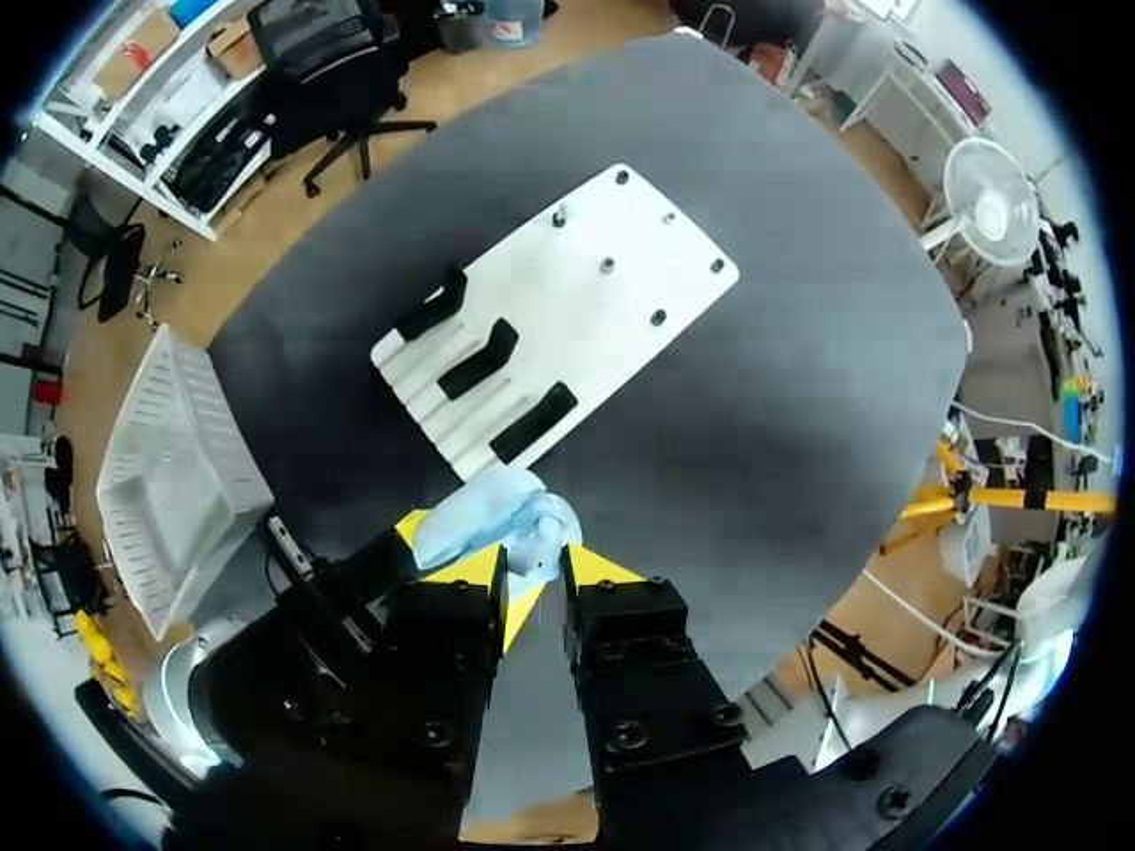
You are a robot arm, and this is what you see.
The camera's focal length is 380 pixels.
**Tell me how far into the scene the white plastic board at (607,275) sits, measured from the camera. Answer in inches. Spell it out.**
twelve inches

